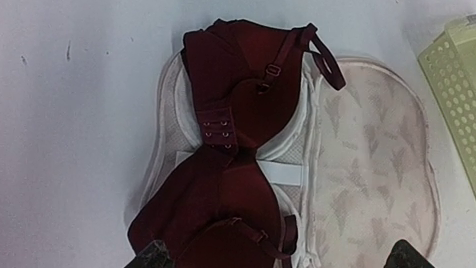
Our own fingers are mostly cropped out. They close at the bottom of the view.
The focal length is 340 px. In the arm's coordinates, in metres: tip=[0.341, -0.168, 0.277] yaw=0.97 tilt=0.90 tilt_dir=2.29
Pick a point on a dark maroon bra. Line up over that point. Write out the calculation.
Dark maroon bra: at (215, 214)
Going straight down, the gripper lands at: (209, 238)
Gap right in the image: about 0.006 m
Gap up in the image: about 0.023 m
Image right, in the arm's axes = (cos(yaw), sin(yaw)) = (cos(0.97), sin(0.97)) = (0.565, 0.825)
Image up, in the arm's axes = (-sin(yaw), cos(yaw)) = (-0.825, 0.565)
Move = gap right * image right + gap up * image up = 0.006 * (0.565, 0.825) + 0.023 * (-0.825, 0.565) = (-0.016, 0.018) m
New position = tip + move = (0.341, -0.168) + (-0.016, 0.018) = (0.325, -0.150) m
Length of the move = sqrt((-0.016)^2 + 0.018^2) = 0.024 m
Lined up to begin with (within 0.02 m)? 0.024 >= 0.02, so no
